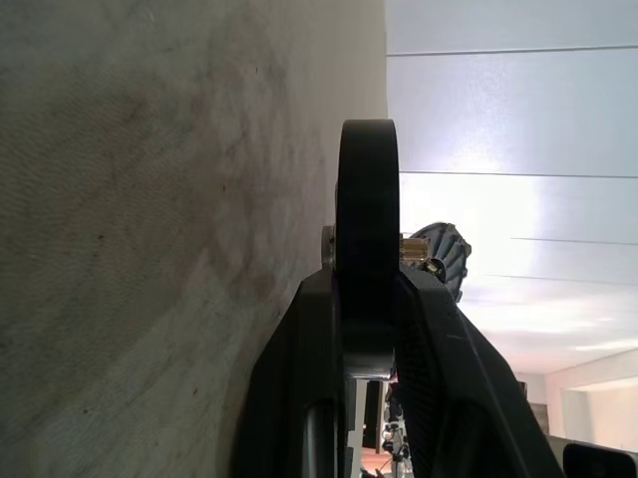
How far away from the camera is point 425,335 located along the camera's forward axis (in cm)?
6.7

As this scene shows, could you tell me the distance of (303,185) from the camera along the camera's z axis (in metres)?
0.172

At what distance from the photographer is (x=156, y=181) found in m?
0.071

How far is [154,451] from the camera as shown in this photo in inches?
2.95

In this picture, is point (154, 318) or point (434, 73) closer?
point (154, 318)

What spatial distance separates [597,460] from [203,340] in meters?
0.245

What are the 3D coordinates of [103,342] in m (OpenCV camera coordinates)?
(-0.034, 0.016, 0.061)

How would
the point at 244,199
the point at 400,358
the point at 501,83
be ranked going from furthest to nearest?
the point at 501,83 > the point at 244,199 > the point at 400,358

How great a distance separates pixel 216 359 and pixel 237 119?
0.062m

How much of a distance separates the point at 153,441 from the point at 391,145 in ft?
0.266

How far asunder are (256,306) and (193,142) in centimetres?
5.8

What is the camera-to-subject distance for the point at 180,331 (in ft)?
0.268

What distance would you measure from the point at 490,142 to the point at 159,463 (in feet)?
3.212

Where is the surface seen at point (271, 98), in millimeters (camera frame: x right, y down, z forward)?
(-16, -47, 125)

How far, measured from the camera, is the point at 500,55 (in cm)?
69.8

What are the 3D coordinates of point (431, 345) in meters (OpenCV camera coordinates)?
(0.019, 0.017, 0.065)

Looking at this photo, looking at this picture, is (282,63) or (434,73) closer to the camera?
(282,63)

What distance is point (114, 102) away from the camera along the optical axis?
0.188 ft

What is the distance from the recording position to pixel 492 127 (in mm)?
864

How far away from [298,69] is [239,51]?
59 mm

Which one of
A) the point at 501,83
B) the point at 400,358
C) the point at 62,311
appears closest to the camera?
the point at 62,311

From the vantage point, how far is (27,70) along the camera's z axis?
0.140 ft
